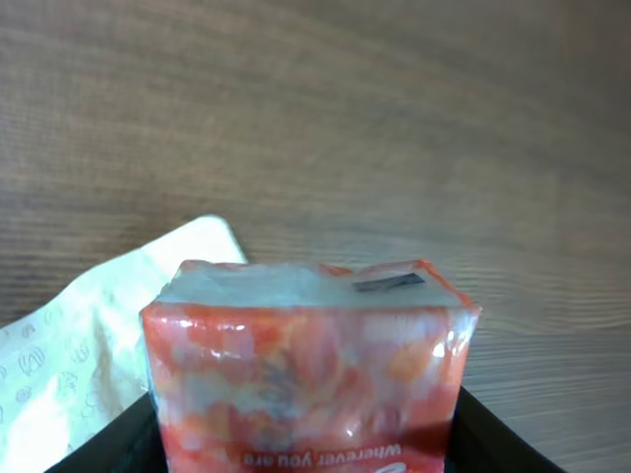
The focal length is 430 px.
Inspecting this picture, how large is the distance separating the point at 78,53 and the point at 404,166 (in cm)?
14.7

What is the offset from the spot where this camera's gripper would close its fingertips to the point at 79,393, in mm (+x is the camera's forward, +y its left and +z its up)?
(21, 63, -10)

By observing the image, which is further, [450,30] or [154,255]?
[450,30]

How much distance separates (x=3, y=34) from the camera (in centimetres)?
13.8

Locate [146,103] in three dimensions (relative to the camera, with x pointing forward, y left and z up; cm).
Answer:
(15.8, 6.3, 5.0)

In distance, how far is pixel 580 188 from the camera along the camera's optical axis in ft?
0.943

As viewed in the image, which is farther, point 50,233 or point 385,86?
point 385,86

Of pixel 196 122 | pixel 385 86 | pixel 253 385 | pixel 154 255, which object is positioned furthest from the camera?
pixel 385 86

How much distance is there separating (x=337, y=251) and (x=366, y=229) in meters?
0.019

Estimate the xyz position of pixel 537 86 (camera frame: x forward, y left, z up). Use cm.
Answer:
(27.8, -14.4, 9.8)

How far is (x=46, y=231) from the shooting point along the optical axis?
0.137 metres

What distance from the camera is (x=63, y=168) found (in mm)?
142

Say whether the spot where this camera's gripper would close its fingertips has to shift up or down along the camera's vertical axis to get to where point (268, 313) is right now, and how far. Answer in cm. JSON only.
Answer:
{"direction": "up", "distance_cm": 2.2}

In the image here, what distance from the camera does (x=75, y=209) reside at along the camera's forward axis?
142 millimetres

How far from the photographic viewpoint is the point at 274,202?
0.178 meters

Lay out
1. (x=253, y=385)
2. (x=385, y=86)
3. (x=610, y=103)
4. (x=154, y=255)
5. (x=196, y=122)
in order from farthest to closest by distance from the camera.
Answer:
(x=610, y=103)
(x=385, y=86)
(x=196, y=122)
(x=154, y=255)
(x=253, y=385)

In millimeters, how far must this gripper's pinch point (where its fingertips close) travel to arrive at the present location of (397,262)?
119

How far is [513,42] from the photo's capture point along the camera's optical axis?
0.272 metres

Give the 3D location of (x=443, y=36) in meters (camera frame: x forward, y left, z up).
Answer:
(0.241, -0.072, 0.113)

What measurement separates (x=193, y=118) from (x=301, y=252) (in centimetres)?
6.9

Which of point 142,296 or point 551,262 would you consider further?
point 551,262

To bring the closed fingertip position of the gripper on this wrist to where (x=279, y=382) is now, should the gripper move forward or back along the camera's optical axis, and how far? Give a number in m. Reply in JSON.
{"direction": "back", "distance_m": 0.030}

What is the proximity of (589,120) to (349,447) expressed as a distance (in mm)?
324

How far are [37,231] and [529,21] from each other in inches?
12.19

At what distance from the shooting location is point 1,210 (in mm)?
132

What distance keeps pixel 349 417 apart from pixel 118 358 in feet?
0.272

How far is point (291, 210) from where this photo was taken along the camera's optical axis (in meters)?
0.181
